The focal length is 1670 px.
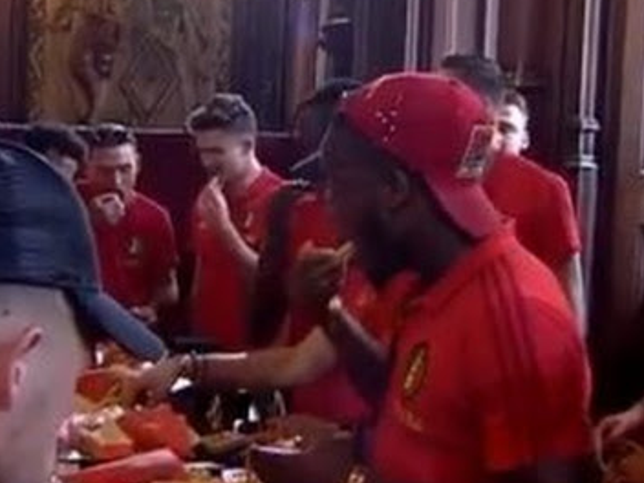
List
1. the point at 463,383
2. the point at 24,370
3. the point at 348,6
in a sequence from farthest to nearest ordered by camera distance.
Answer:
the point at 348,6, the point at 463,383, the point at 24,370

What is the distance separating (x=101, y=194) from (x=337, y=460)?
3.85 metres

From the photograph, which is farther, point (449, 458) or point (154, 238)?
point (154, 238)

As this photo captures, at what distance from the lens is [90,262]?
129 centimetres

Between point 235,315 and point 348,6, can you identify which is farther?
point 348,6

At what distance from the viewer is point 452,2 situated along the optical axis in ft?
19.7

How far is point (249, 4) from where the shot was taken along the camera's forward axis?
10372 mm

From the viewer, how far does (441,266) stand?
2.40m

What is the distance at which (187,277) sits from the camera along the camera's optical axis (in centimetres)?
736

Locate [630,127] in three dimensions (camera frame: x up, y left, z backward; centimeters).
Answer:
(34, -93, -507)

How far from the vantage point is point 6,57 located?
33.9 feet

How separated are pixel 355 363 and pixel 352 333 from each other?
0.17ft

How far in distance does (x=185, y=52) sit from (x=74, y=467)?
7.54 metres

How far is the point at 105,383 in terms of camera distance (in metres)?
4.12

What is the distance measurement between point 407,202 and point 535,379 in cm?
35

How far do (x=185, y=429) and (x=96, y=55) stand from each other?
7237 mm

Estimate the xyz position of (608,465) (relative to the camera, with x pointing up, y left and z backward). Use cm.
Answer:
(-38, -49, -286)

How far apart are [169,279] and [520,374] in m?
4.31

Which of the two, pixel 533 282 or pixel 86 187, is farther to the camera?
pixel 86 187

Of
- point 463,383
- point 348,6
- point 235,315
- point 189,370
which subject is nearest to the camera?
point 463,383

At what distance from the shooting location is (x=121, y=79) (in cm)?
1049

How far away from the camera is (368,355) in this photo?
9.50 ft

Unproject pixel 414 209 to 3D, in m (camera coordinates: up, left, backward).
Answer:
(0.05, -0.13, -2.42)
